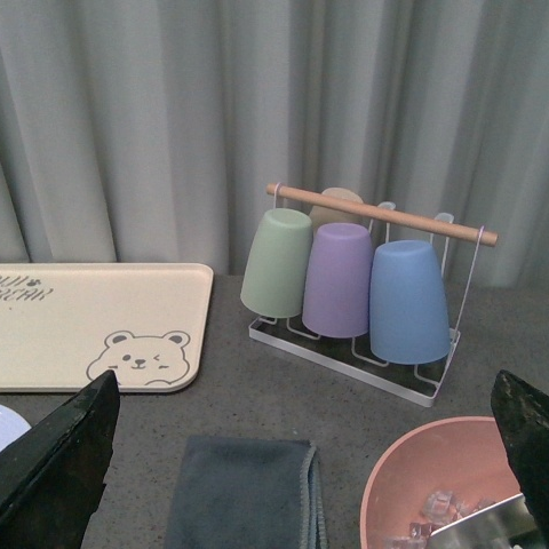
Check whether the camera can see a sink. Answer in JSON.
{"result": false}
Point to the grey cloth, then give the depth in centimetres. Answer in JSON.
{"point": [241, 493], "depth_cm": 37.6}
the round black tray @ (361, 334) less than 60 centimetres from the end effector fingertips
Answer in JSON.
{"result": null}
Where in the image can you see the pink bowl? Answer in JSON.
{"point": [442, 486]}
